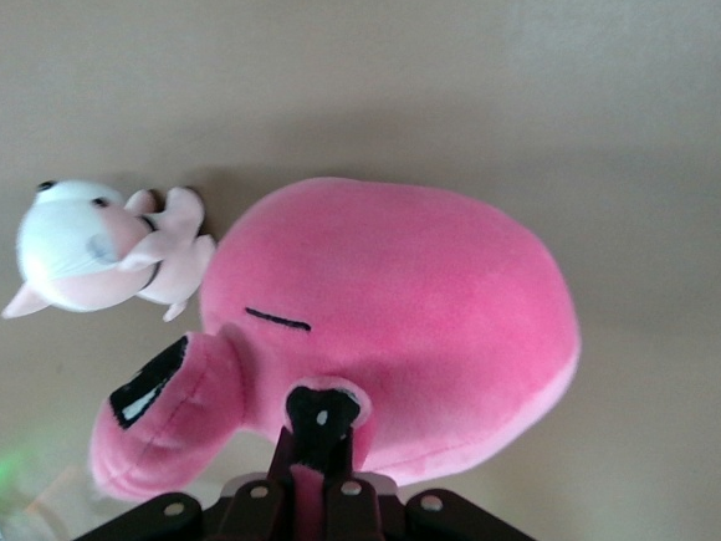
### i need the depth for the toy at column 408, row 304
Give it in centimetres. Format: JSON
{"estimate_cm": 16.1}

### Give me the range from the camera to the spot at pixel column 300, row 393. Give it in centimetres. Format: JSON
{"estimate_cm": 14.5}

### Let me know the depth of the spot at pixel column 102, row 57. Give it in centimetres. Format: JSON
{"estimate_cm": 47.1}

### How far does the spot at pixel column 313, row 467 lie from the point of view of this shot (centimetres)? Format: JSON
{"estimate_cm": 12.6}

### Which lies at a shorter distance from the camera: the spot at pixel column 591, row 189 or the spot at pixel column 4, row 179? Format: JSON
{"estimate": "spot at pixel column 591, row 189"}

